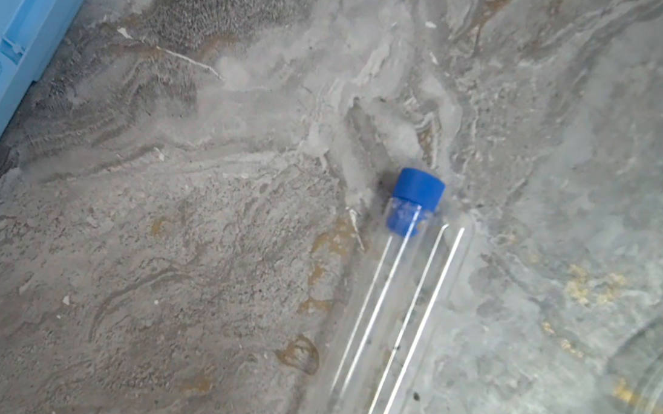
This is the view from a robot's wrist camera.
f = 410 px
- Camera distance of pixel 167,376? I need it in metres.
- 0.151 metres or so.
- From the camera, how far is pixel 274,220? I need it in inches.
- Pixel 274,220 sits about 6.2 inches away.
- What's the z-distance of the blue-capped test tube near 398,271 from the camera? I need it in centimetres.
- Around 15.8 centimetres.
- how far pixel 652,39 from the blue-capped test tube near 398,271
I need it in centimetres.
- About 11.1 centimetres apart.
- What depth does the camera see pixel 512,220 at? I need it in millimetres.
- Roughly 160 millimetres.
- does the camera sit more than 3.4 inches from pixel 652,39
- Yes
